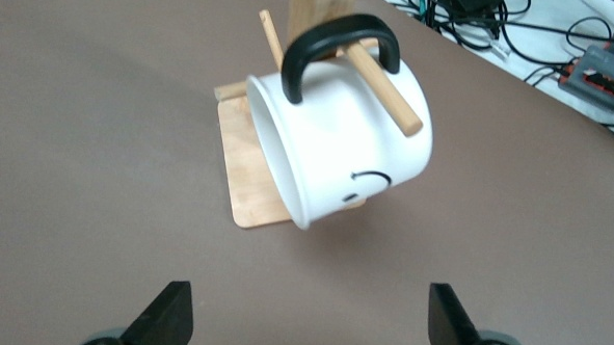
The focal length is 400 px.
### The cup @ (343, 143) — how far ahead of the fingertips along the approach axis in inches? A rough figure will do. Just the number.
2

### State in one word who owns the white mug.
Unknown

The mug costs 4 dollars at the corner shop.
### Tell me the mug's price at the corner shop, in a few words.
4 dollars

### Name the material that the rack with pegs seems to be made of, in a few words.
Light-colored wood

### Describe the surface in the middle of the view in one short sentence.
It is a plain, smooth, brownish-grey surface.

